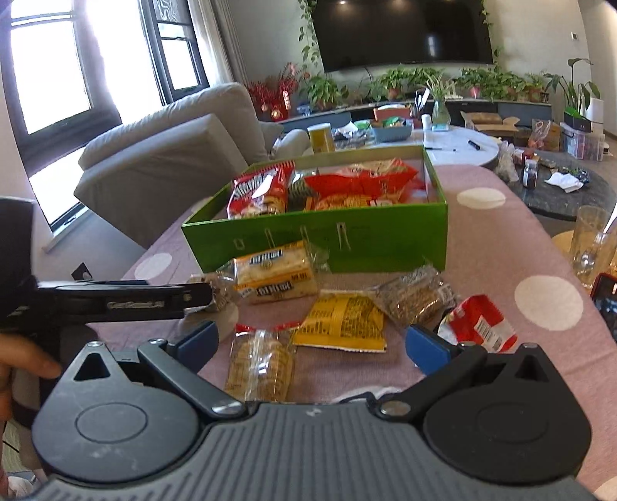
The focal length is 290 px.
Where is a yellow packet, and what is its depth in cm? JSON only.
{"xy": [341, 322], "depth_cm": 19.7}
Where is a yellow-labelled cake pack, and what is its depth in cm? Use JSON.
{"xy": [273, 276], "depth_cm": 23.0}
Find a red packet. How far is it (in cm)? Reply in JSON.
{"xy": [478, 324], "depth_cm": 14.5}
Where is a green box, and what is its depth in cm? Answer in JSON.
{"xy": [309, 235], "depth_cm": 25.1}
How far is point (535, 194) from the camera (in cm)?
63.1
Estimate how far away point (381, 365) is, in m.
0.177
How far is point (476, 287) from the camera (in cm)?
21.1
